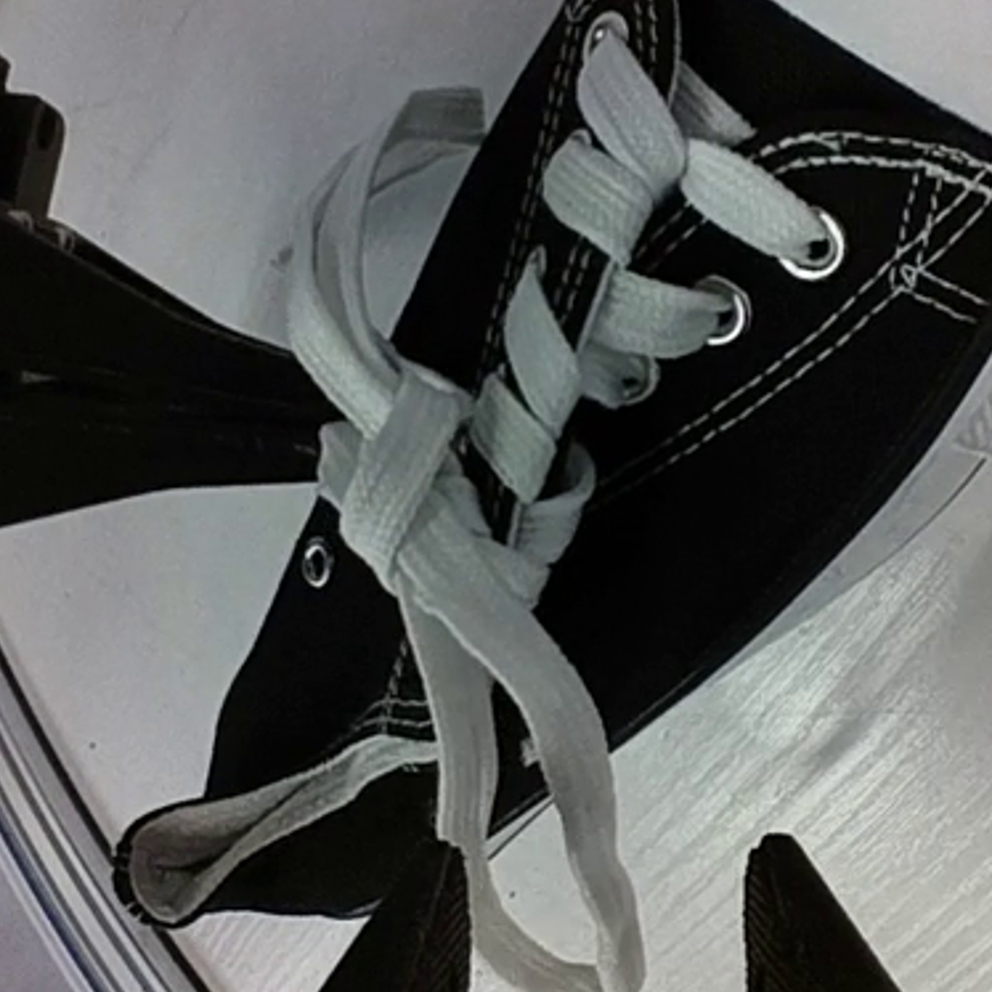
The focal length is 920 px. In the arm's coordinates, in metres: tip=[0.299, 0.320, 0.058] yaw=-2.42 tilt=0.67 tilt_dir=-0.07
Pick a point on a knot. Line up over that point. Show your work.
Knot: pixel (377, 478)
Going straight down, the gripper lands at: (799, 711)
Error right in the picture ≈ -0.030 m
Error up in the picture ≈ 0.044 m
Picture right, in the arm's axes = (cos(yaw), sin(yaw)) = (cos(-2.42), sin(-2.42)) = (-0.751, -0.661)
Picture up, in the arm's axes = (-sin(yaw), cos(yaw)) = (0.661, -0.751)
Move = error right · picture right + error up · picture up = -0.030 · (-0.751, -0.661) + 0.044 · (0.661, -0.751) = (0.052, -0.013) m
Goal = tip + move = (0.299, 0.320) + (0.052, -0.013) = (0.351, 0.307) m
Distance to move = √(0.052² + (-0.013)²) = 0.054 m
Already lined up (within 0.02 m)? 0.054 ≥ 0.02, so no
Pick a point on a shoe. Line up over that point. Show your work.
Shoe: pixel (767, 263)
Going straight down, the gripper lands at: (799, 711)
Error right in the picture ≈ 0.006 m, ignoring height (the point only appears left of the landing spot because of the viewpoint)
Error up in the picture ≈ 0.071 m
Picture right, in the arm's axes = (cos(yaw), sin(yaw)) = (cos(-2.42), sin(-2.42)) = (-0.751, -0.661)
Picture up, in the arm's axes = (-sin(yaw), cos(yaw)) = (0.661, -0.751)
Move = error right · picture right + error up · picture up = 0.006 · (-0.751, -0.661) + 0.071 · (0.661, -0.751) = (0.042, -0.057) m
Goal = tip + move = (0.299, 0.320) + (0.042, -0.057) = (0.341, 0.263) m
Distance to move = √(0.042² + (-0.057)²) = 0.071 m
Already lined up (within 0.02 m)? 0.071 ≥ 0.02, so no
